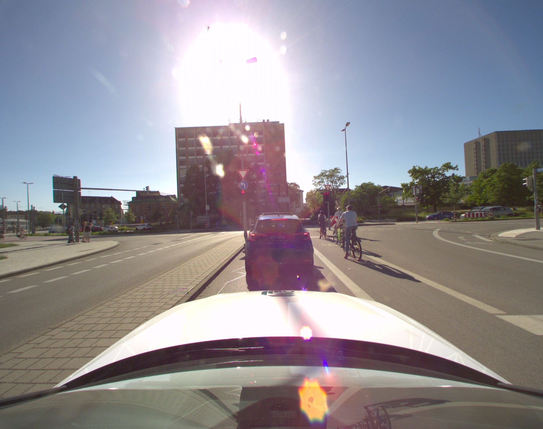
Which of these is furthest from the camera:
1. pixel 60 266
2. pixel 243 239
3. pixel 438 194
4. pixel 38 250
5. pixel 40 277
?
pixel 438 194

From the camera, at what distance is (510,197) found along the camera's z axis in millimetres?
46665

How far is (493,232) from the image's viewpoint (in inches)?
468

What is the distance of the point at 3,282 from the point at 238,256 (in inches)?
259

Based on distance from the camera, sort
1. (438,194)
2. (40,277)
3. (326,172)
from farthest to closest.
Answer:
(326,172), (438,194), (40,277)

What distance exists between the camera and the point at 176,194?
7917 cm

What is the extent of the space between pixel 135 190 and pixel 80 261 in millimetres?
19293

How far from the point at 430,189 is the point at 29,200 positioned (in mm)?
105034

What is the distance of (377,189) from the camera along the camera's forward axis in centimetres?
4087

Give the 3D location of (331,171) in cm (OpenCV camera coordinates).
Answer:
(1844, -1371, 6725)

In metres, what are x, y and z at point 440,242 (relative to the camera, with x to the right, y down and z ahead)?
(8.04, 1.39, 9.88)

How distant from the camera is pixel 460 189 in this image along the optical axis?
42.3 meters

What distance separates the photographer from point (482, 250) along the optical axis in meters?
7.72

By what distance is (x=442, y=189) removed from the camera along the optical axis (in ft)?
136

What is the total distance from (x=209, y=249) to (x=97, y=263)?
159 inches

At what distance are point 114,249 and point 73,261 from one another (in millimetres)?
3991

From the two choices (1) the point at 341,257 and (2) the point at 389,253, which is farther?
(2) the point at 389,253

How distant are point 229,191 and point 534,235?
156ft

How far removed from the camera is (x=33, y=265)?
7783 mm

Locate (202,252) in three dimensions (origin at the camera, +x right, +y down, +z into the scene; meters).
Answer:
(-3.11, 1.66, 8.64)

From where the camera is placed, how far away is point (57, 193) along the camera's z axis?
1833 centimetres

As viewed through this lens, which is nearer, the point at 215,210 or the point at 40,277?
the point at 40,277

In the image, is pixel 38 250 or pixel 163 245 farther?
pixel 38 250
